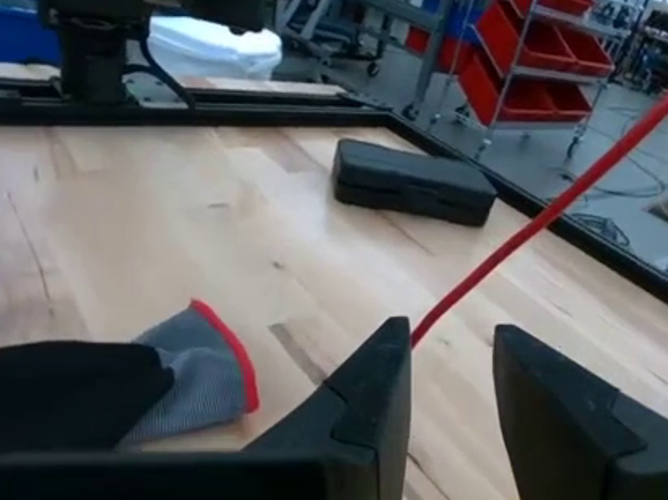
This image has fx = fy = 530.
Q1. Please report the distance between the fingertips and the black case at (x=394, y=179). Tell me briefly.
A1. About 401 mm straight-line.

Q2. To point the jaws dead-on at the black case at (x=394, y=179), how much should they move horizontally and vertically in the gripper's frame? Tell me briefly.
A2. The gripper should go 23 mm left and 54 mm down.

